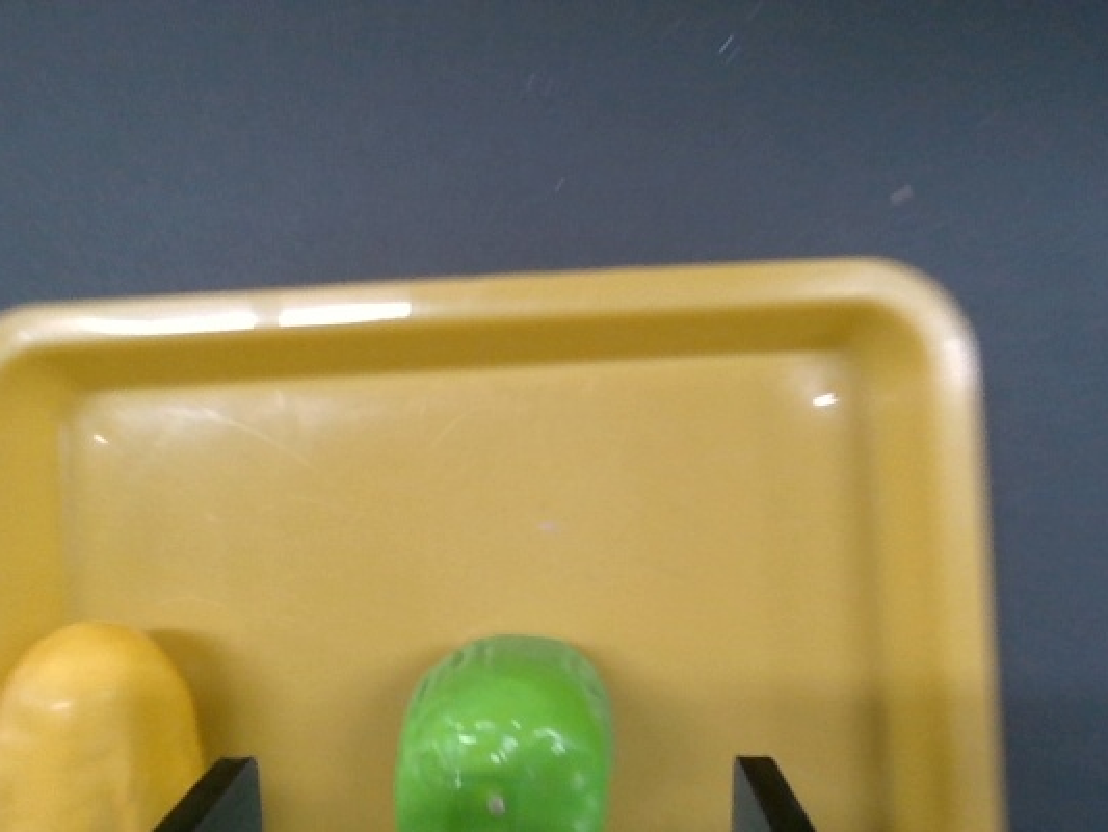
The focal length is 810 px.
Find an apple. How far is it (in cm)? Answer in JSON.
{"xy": [506, 768], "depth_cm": 20.3}
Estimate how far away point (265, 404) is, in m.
0.286
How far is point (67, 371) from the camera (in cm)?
27.5
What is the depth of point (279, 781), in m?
0.283
